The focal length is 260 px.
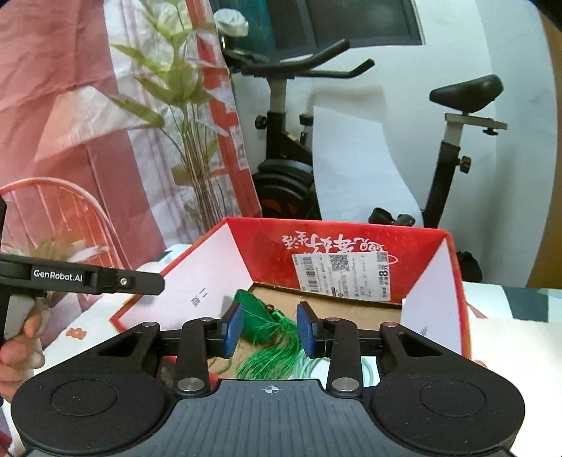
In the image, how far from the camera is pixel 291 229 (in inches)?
13.41

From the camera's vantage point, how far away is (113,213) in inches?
19.61

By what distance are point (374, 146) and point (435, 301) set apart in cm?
80.3

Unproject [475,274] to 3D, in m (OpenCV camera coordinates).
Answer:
(0.855, 0.118, 0.836)

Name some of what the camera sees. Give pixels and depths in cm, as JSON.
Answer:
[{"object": "plant", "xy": [182, 105], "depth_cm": 59.7}, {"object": "exercise bike", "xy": [281, 169], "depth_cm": 90.7}]

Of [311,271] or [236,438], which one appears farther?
[311,271]

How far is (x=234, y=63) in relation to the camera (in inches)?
27.61

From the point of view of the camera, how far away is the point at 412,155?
877 mm

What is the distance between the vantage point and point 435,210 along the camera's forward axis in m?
0.70

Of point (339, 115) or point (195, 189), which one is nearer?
point (195, 189)

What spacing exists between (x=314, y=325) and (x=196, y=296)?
0.25m

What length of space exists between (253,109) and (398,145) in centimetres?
64.0

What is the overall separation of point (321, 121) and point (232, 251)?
0.62m

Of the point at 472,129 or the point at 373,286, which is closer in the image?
the point at 373,286

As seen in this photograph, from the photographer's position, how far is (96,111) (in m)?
0.41

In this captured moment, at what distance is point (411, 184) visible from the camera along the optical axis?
3.046 ft

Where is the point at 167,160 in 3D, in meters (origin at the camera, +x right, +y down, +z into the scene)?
(-0.254, -0.214, 0.596)

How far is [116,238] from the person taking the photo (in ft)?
1.69
